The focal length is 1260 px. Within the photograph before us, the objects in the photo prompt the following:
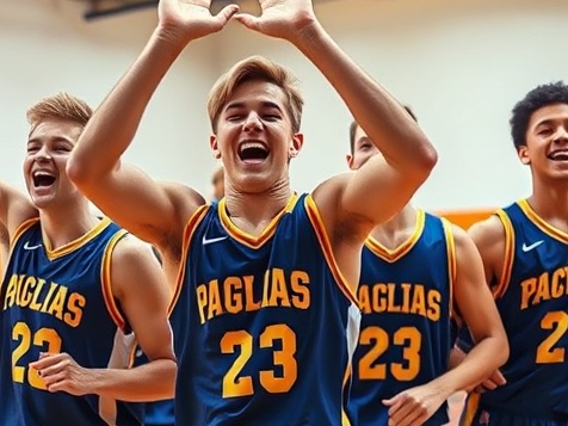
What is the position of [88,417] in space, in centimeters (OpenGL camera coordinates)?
(-62, -65, -397)

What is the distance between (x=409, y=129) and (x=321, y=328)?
596mm

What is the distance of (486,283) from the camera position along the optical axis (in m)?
4.73

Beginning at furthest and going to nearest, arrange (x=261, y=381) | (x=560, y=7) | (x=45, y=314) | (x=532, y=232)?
(x=560, y=7) → (x=532, y=232) → (x=45, y=314) → (x=261, y=381)

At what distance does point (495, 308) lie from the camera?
15.3ft

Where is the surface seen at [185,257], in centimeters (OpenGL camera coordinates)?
(-27, -12, -338)

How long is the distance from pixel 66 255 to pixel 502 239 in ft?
5.66

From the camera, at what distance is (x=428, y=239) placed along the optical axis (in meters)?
4.80

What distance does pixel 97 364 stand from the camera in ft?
13.1

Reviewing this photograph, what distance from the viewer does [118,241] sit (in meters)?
4.07

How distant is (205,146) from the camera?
2563 centimetres

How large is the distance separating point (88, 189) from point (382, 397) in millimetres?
1804

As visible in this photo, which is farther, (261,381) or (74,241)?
(74,241)

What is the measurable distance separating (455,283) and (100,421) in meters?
1.47

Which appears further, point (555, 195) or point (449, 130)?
point (449, 130)

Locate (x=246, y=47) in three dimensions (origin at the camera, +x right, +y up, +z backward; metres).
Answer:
(-0.75, 3.32, -25.16)

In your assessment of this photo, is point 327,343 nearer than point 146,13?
Yes

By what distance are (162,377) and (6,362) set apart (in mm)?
540

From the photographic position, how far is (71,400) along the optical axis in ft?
12.9

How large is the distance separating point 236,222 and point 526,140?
1926 millimetres

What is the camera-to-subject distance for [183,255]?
3396 mm

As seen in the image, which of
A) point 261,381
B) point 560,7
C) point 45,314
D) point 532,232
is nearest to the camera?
point 261,381

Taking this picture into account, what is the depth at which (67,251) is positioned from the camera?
406 centimetres
